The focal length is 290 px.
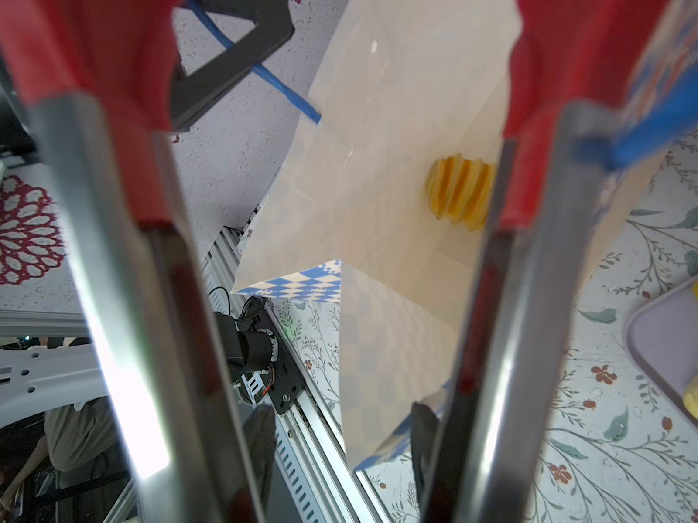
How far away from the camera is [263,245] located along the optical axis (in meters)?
0.175

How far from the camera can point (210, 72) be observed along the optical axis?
13.4 cm

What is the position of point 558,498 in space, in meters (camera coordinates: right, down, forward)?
(0.195, 0.207, 0.281)

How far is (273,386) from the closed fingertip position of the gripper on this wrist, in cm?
44.5

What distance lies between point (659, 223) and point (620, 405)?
0.160 m

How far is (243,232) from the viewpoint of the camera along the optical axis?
2.274 feet

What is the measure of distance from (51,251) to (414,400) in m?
0.687

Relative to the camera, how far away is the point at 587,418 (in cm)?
27.9

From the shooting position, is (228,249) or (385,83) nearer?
(385,83)

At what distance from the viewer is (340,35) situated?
0.529 feet

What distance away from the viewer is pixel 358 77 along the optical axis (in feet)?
0.574

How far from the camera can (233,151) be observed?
59.9 centimetres

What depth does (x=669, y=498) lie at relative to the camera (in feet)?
0.801

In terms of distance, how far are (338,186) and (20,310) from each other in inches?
27.80

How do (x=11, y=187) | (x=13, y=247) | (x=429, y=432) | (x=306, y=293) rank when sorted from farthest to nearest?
(x=13, y=247) → (x=11, y=187) → (x=306, y=293) → (x=429, y=432)

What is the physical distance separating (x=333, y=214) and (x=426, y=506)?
0.551ft

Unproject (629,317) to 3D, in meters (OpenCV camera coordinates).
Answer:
(0.253, 0.047, 0.270)

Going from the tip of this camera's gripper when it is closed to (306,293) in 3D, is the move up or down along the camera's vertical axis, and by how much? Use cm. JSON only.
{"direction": "up", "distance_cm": 3.1}

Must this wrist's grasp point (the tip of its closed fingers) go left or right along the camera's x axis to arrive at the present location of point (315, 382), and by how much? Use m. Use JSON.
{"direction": "left", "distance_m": 0.049}

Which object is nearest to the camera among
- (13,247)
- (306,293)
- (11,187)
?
(306,293)

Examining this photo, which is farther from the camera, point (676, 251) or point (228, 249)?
point (228, 249)

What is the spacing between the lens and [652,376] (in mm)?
259

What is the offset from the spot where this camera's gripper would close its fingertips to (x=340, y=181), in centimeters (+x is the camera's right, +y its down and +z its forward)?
(-0.3, -10.1, 10.7)

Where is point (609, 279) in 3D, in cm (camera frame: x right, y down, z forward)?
(25.1, 1.6, 28.7)

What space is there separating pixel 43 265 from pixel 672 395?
0.868 metres

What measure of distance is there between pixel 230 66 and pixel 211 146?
19.69 inches

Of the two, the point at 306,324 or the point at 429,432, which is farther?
the point at 306,324
